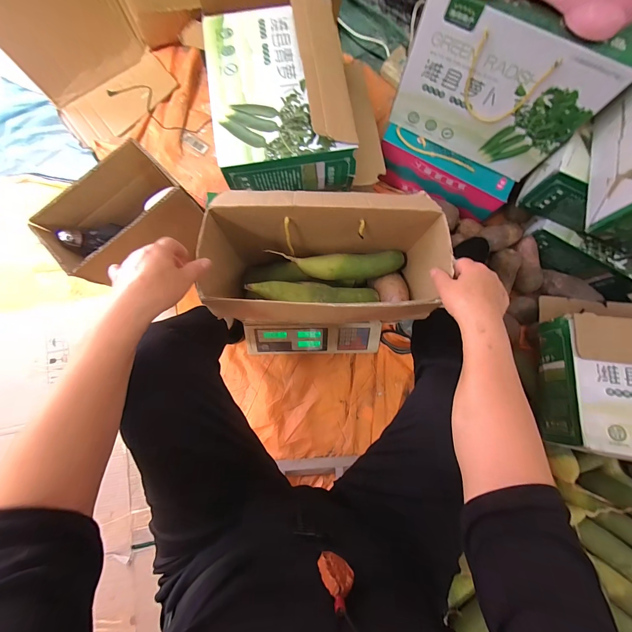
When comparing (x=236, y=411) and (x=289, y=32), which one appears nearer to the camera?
(x=236, y=411)

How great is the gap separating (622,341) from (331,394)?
0.666 meters

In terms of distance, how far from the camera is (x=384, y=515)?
0.387 meters

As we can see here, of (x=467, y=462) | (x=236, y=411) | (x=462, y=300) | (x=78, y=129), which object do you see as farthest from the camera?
(x=78, y=129)

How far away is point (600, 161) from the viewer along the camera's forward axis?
537 millimetres

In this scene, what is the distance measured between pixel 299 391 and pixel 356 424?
166mm

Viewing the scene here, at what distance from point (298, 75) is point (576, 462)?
1032 millimetres

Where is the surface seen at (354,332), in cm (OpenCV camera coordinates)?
(9.5, 4.1, 71.3)

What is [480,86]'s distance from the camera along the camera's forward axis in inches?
22.11

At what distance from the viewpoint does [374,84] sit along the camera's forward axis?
878 millimetres

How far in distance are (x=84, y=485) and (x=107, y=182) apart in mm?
591

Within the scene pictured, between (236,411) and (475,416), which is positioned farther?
(236,411)

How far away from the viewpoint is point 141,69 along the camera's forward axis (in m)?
0.888

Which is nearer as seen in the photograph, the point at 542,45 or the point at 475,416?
the point at 475,416

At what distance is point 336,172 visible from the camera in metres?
0.600

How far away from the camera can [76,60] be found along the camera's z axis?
2.667 ft

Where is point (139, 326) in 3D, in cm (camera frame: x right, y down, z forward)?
(-17.4, 1.0, 28.5)

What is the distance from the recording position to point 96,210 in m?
0.617

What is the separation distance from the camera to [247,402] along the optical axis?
745mm

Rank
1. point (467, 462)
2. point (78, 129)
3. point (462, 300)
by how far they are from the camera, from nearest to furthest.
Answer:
point (467, 462) → point (462, 300) → point (78, 129)

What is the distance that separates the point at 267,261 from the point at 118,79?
2.667ft

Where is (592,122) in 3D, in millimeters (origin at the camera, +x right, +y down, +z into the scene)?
(553, -386, 578)

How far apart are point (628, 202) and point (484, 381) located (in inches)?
17.33
